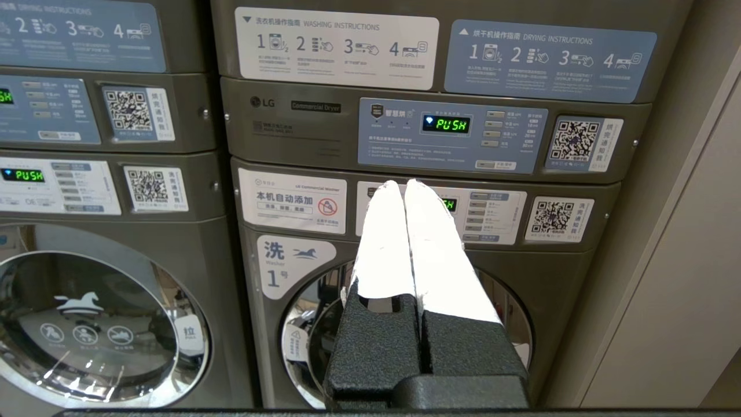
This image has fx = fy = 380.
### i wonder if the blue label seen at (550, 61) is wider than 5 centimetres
yes

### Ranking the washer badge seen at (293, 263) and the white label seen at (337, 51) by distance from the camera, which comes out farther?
the washer badge

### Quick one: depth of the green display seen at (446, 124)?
about 0.568 metres

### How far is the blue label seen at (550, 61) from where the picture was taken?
about 0.524 metres

